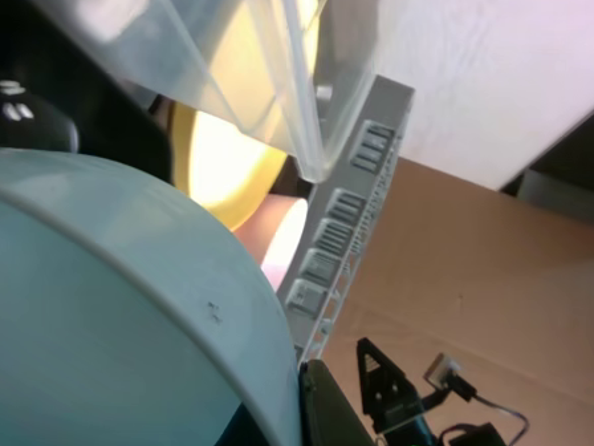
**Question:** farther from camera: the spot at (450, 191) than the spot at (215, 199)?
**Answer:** yes

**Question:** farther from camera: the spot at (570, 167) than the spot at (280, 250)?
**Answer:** yes

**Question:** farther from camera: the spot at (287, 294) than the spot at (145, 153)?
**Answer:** yes

